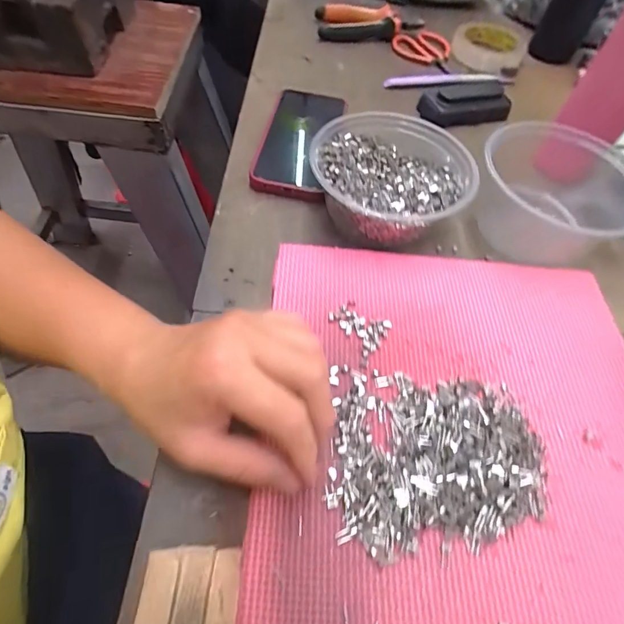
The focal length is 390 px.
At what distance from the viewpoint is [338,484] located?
0.740 ft

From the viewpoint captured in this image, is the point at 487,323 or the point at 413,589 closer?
the point at 413,589

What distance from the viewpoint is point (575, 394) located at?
0.911 feet

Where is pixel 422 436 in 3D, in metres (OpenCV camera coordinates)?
(0.067, 0.076, 0.238)

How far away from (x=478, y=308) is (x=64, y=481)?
0.419 meters

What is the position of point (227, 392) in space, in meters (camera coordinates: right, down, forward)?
(-0.038, 0.036, 0.173)

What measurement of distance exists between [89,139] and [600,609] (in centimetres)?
69.8

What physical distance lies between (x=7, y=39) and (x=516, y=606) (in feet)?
2.482

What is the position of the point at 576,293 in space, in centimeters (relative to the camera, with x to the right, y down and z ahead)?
(21.6, -1.5, 32.7)

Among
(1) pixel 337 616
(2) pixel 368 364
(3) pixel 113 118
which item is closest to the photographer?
(1) pixel 337 616

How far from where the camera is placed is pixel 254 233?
1.161 feet

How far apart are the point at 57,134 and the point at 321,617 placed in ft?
2.113

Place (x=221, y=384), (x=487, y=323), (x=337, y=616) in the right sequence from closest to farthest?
1. (x=221, y=384)
2. (x=337, y=616)
3. (x=487, y=323)

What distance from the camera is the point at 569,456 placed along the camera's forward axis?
253mm

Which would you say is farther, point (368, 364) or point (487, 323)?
point (487, 323)

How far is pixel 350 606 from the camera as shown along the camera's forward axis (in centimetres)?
19.6

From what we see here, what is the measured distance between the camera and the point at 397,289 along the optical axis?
0.307 meters

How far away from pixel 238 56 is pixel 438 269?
0.913 meters

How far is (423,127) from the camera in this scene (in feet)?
1.183

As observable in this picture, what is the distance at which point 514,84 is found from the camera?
547 mm

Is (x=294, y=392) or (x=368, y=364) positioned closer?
(x=294, y=392)

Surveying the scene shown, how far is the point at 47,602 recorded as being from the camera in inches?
13.40

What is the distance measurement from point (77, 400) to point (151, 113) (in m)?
0.367
